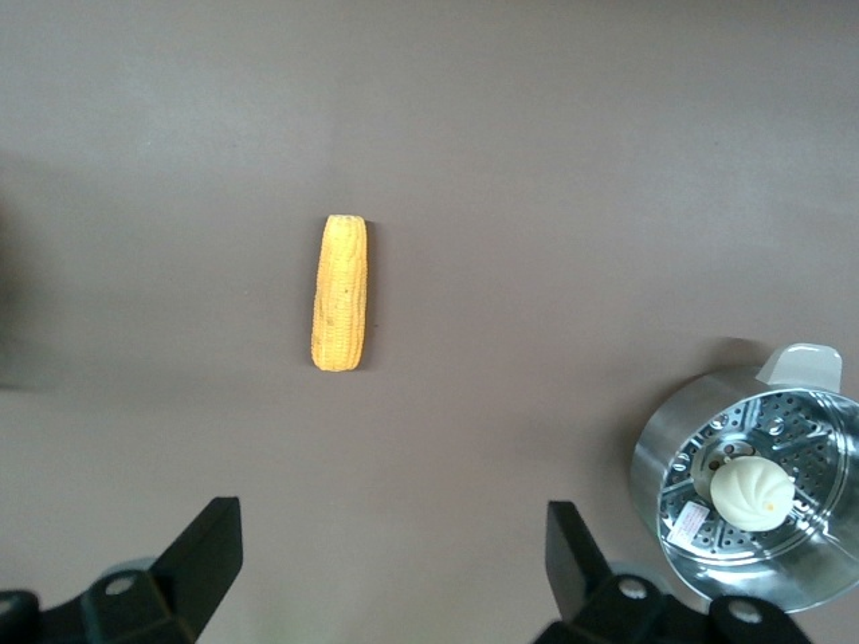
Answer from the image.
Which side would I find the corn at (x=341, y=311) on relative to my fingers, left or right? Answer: Compared with the jaws, the corn at (x=341, y=311) is off to the left.
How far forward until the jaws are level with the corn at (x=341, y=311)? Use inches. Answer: To be level with the corn at (x=341, y=311), the gripper must still advance 13.4 inches.
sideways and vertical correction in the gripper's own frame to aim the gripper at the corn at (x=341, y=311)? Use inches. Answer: To line the gripper up with the corn at (x=341, y=311) in its own frame, it should move 2.9 inches left and 1.3 inches up.
